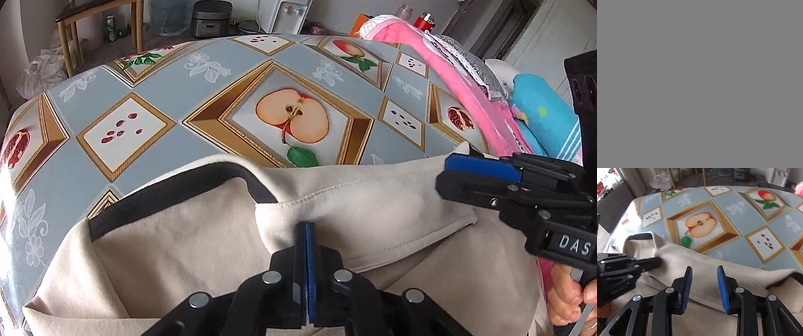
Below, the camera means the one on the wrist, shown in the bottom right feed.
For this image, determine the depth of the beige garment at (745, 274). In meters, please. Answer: Roughly 0.140 m.
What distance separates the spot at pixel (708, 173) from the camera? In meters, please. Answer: The spot at pixel (708, 173) sits about 1.276 m away.
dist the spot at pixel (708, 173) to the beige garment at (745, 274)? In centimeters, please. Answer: That's roughly 163.0 cm.
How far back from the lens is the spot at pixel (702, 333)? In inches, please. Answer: Depth: 5.0 in.
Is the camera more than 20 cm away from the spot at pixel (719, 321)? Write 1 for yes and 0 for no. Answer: 0
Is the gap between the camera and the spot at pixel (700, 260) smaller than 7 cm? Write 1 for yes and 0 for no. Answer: 0
